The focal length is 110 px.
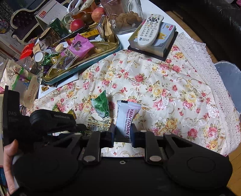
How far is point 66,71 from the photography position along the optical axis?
0.32m

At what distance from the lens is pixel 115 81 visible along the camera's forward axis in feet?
0.98

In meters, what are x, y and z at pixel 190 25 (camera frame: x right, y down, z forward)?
(0.530, -0.580, 0.620)

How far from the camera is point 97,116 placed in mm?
288

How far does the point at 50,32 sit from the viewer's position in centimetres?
36.4

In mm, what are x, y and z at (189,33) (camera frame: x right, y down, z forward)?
(505, -499, 638)

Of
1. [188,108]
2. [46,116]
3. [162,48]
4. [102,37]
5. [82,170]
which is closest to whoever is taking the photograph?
[82,170]

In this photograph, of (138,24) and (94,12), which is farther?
(94,12)

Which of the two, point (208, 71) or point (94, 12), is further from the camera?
point (94, 12)

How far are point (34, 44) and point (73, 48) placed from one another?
0.49 metres

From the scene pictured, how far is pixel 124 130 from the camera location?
135mm

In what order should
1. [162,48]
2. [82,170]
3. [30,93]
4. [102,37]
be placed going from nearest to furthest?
1. [82,170]
2. [162,48]
3. [102,37]
4. [30,93]

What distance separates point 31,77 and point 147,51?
1.611 feet

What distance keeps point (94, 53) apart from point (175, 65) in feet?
0.84

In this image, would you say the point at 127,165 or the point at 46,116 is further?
the point at 46,116

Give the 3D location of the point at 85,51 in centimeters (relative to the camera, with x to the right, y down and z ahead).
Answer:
(-11.9, -14.7, 31.5)

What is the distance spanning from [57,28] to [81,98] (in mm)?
392

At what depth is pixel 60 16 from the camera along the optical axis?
444 millimetres

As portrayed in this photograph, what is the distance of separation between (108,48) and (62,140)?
0.30m

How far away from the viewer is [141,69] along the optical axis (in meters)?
0.30

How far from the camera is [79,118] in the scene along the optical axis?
0.30m

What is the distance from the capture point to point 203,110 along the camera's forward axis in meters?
0.22

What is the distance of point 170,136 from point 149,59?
0.879ft
